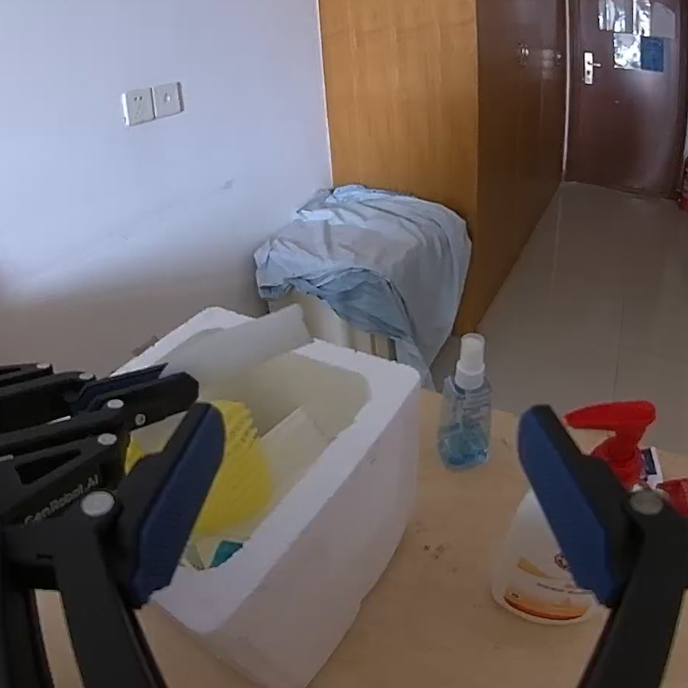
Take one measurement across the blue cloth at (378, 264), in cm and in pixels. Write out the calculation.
Physical size ≈ 63.3 cm
Edges: (292, 220), (457, 306)
Size in pixels = sqrt((457 - 292)^2 + (306 - 220)^2) = 186 px
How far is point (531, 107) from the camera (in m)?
2.094
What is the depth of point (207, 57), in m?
1.110
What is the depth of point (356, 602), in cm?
24.8
